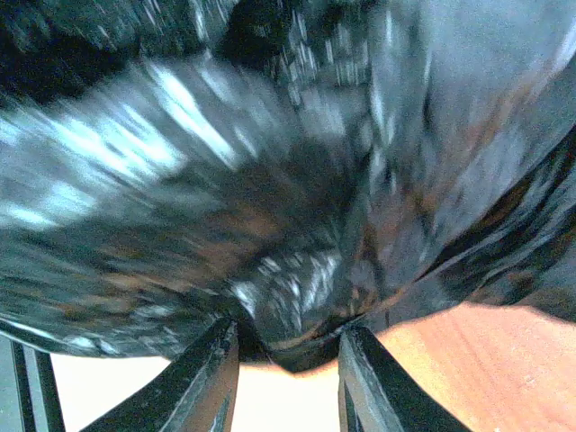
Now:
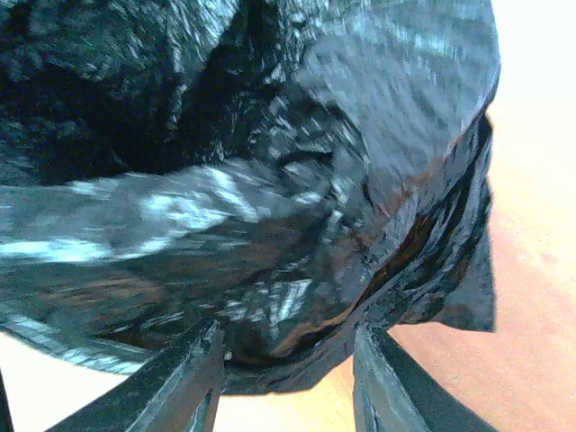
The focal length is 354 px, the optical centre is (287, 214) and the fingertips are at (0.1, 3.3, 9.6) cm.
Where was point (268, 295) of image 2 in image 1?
[285, 280]
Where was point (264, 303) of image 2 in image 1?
[281, 290]
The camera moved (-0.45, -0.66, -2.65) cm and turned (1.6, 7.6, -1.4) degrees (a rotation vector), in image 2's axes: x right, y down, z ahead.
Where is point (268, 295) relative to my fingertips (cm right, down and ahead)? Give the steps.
Match in image 1: (285, 280)
Lens distortion: small
With the camera's turn undone = (285, 280) rotated by (-1.6, -7.6, 1.4) degrees = (236, 290)
Disparity in x = 236 - 268 = -32 px
Pixels from centre = 236 - 287 = -51 px
Depth = (focal length · move right - pixels from centre · move ahead) / disparity = (354 · (-0.45) - (-51) · (-2.65)) / (-32) = (-159.3 - 135.15) / (-32) = -294.45 / (-32) = 9.2 cm
Right of the camera = (x - centre x) · depth / focal length = (268 - 287) · 9.2 / 354 = -0.5 cm
Down from the camera = (y - centre y) · depth / focal length = (295 - 214) · 9.2 / 354 = 2.1 cm
Offset = (right, down, depth) - fingertips = (-0.5, 2.1, 9.2) - (0.1, 3.3, 9.6) = (-0.6, -1.2, -0.4) cm
Between the fingers? maybe
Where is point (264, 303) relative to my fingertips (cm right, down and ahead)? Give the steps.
Match in image 1: (281, 290)
Lens distortion: small
With the camera's turn undone = (281, 290) rotated by (-1.6, -7.6, 1.4) degrees = (231, 301)
Disparity in x = 231 - 264 = -33 px
Pixels from centre = 231 - 287 = -56 px
Depth = (focal length · move right - pixels from centre · move ahead) / disparity = (354 · (-0.45) - (-56) · (-2.65)) / (-33) = (-159.3 - 148.4) / (-33) = -307.7 / (-33) = 9.3 cm
Right of the camera = (x - centre x) · depth / focal length = (264 - 287) · 9.3 / 354 = -0.6 cm
Down from the camera = (y - centre y) · depth / focal length = (303 - 214) · 9.3 / 354 = 2.3 cm
Offset = (right, down, depth) - fingertips = (-0.6, 2.3, 9.3) - (0.1, 3.3, 9.6) = (-0.7, -1.0, -0.3) cm
Between the fingers? yes
